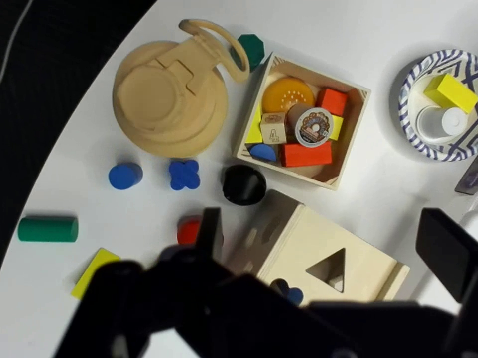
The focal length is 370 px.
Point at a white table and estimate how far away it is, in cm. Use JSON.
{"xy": [77, 194], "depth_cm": 47.4}
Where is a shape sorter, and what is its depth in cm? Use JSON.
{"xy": [316, 240], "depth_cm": 38.0}
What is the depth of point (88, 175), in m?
0.474
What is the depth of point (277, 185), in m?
0.509
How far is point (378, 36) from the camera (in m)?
0.511
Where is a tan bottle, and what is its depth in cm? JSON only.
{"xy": [168, 114], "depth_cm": 22.9}
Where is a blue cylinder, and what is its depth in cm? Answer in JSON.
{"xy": [125, 176], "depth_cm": 41.6}
